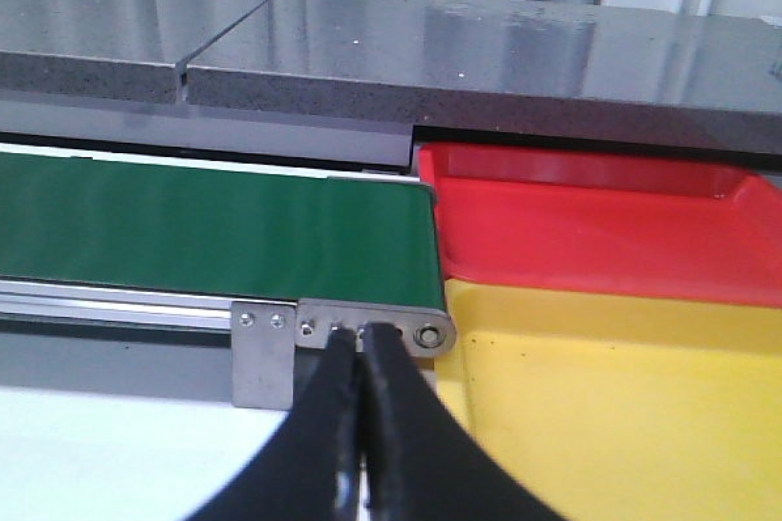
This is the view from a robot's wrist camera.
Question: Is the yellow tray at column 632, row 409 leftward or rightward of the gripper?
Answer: right

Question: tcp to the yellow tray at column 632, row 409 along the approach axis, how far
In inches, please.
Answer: 8.0

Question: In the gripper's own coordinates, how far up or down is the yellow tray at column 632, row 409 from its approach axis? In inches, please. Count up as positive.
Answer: -6.5

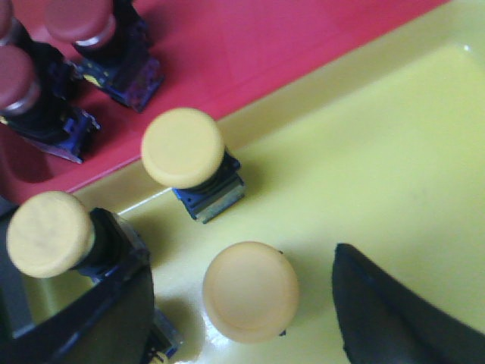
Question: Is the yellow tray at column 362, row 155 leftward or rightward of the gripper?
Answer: right

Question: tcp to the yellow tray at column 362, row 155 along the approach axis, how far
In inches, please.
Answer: 5.1

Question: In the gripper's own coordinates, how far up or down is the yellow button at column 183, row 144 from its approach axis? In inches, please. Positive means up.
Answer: 0.9

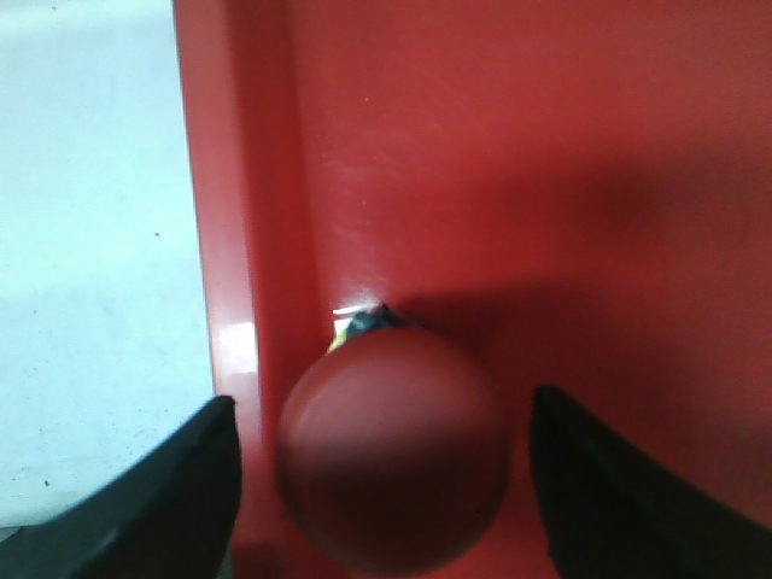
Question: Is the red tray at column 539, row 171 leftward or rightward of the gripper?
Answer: right

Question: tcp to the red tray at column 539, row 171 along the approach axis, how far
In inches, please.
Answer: 2.8

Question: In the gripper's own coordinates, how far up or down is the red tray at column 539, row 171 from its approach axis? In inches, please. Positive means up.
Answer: 1.5

